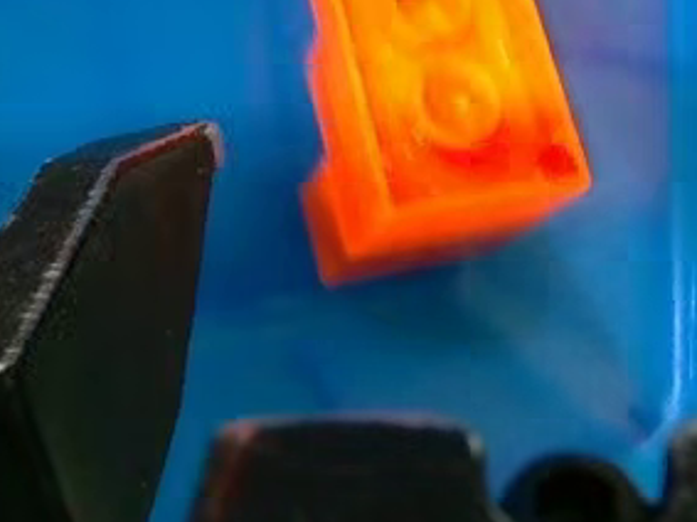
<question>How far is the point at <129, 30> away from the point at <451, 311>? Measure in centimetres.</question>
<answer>approximately 6.8 centimeters</answer>
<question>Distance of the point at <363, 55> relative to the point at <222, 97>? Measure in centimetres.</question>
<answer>approximately 2.7 centimeters</answer>
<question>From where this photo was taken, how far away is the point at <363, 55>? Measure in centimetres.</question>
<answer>approximately 13.9 centimeters</answer>
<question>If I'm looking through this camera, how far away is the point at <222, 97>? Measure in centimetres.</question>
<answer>approximately 15.4 centimeters</answer>
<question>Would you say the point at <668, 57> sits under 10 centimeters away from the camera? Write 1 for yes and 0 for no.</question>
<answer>0</answer>
